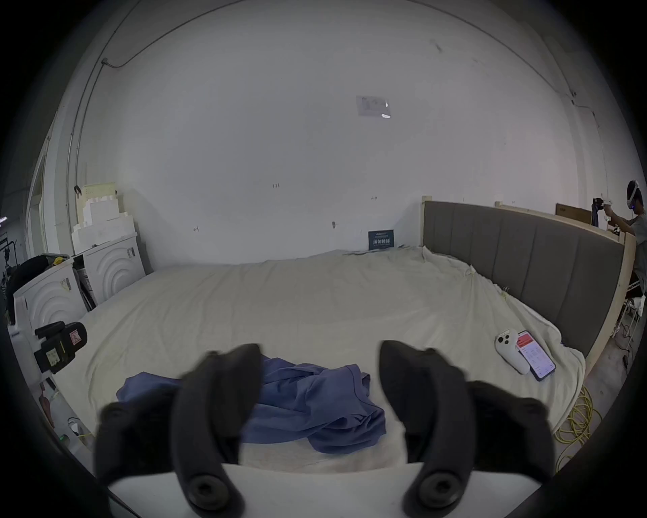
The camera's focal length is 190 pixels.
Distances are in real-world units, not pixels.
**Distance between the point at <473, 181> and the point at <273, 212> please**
150.6cm.

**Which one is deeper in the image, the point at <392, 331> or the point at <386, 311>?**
The point at <386, 311>.

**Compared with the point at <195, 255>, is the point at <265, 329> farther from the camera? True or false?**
False.

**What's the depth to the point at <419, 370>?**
6.6cm.

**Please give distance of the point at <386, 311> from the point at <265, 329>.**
35.6cm.

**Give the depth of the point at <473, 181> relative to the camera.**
110.6cm.

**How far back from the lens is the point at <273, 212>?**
115.2cm.

